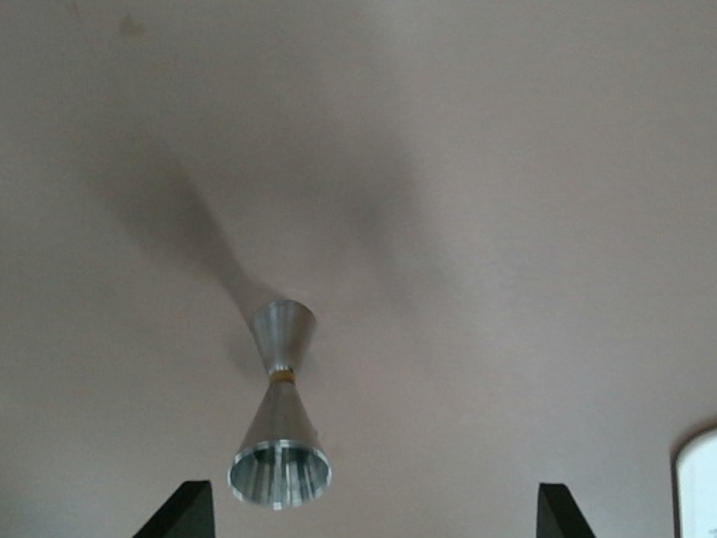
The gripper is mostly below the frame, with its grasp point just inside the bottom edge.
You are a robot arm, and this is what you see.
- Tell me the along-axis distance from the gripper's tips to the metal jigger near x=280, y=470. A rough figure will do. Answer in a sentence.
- Counting only the direction the gripper points, the metal jigger is ahead of the jaw tips by 10 centimetres.
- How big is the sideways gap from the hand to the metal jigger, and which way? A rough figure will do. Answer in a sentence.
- The off-center distance of the metal jigger from the gripper centerline is 5 centimetres left.
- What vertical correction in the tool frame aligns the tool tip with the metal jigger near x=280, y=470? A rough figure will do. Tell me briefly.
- Move 3 centimetres down.
